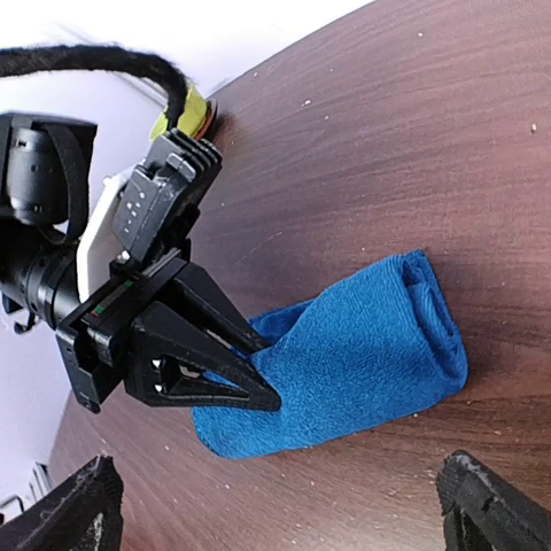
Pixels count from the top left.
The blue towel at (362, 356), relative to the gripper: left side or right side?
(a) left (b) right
(b)
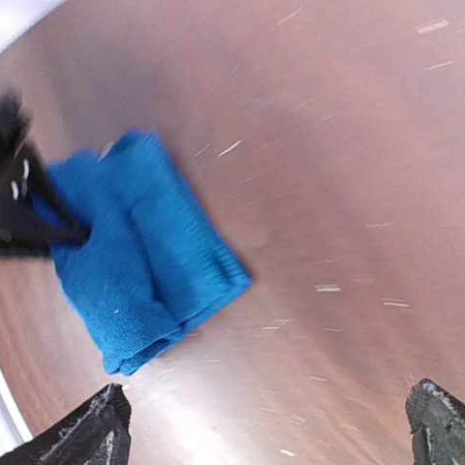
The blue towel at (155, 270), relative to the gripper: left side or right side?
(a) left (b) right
(a)
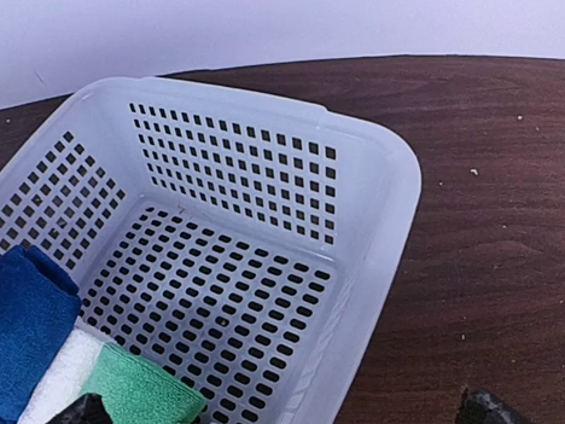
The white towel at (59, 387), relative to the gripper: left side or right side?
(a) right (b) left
(b)
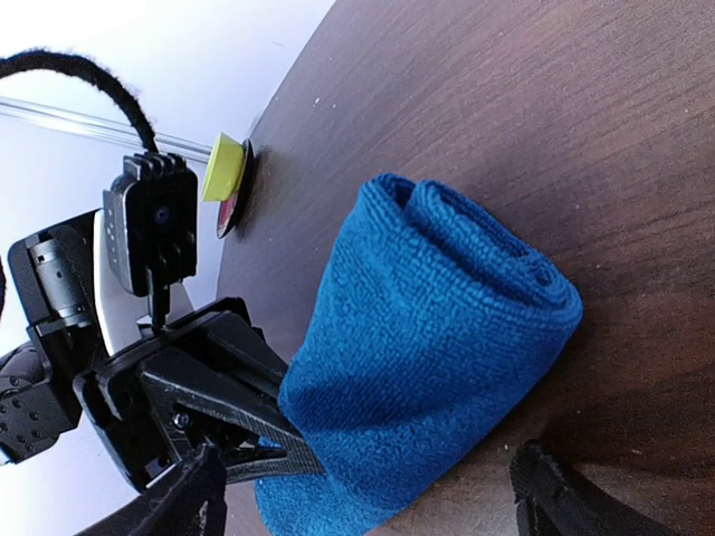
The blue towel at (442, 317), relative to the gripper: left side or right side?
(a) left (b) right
(b)
